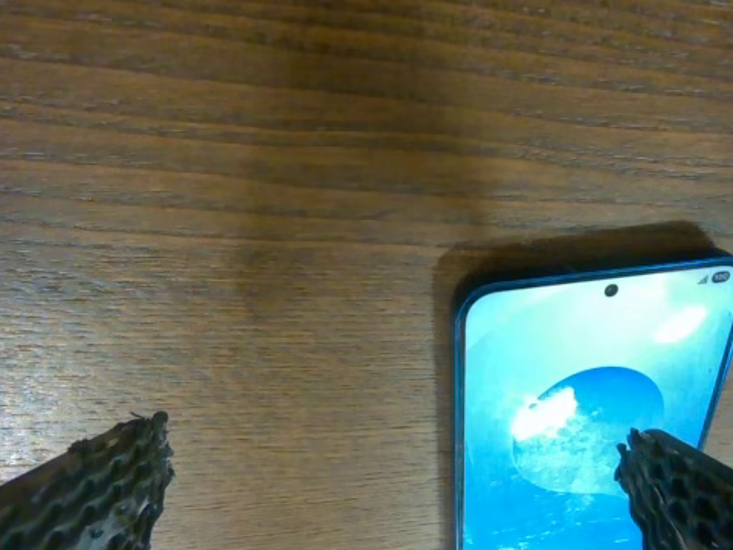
Is my end effector aligned on the phone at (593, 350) inside 0.03 metres? Return JSON.
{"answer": false}
Is the phone beyond where the jaws end up after a 0.07 metres advance along their pointing direction? Return JSON.
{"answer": false}
